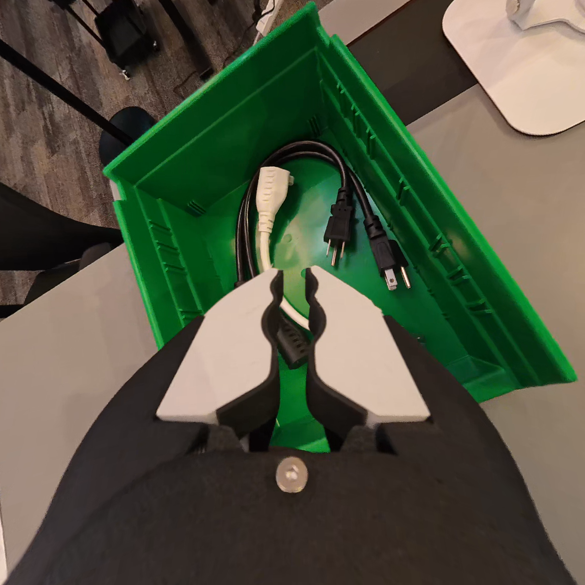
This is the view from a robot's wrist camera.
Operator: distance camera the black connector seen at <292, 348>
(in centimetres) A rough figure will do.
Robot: 23 centimetres
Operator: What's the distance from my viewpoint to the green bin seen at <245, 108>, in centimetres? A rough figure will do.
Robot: 23 centimetres
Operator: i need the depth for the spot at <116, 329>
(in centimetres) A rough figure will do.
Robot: 49 centimetres
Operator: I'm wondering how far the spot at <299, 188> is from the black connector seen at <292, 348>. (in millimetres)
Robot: 170 millimetres
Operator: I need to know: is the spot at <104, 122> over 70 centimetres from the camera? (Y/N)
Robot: Y
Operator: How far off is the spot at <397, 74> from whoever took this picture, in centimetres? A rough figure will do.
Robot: 27 centimetres
